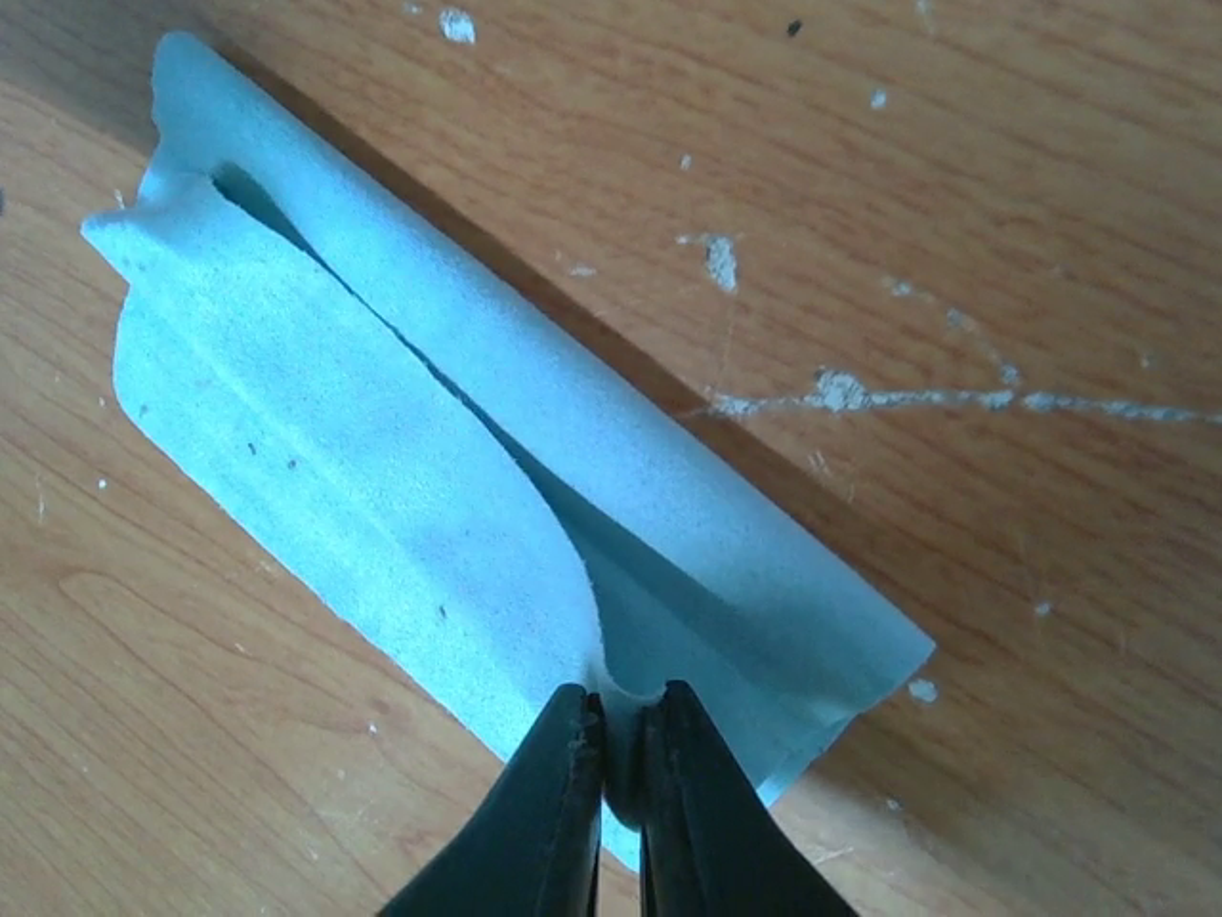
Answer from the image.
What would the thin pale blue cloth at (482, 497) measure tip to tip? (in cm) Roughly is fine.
13 centimeters
